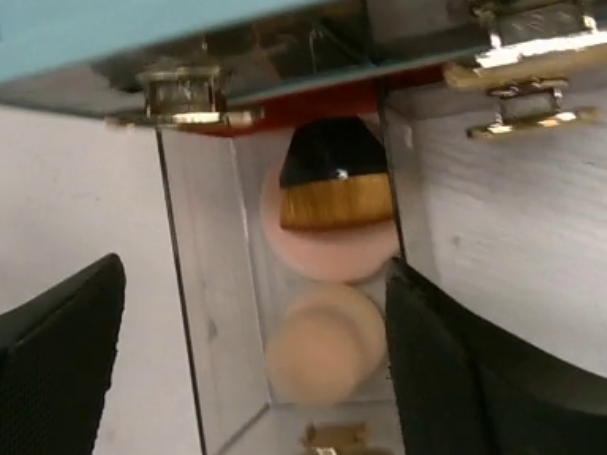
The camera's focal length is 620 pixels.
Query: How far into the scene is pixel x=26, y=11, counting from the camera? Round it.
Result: 12 cm.
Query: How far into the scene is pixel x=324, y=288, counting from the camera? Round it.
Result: 24 cm.
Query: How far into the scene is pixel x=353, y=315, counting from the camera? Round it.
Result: 22 cm.
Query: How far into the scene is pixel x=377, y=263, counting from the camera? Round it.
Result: 24 cm.
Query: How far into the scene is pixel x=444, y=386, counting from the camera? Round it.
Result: 10 cm.
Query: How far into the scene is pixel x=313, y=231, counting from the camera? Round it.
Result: 24 cm.
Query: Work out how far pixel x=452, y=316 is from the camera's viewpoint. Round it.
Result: 11 cm.
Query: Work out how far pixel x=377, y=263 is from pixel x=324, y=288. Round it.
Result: 2 cm.
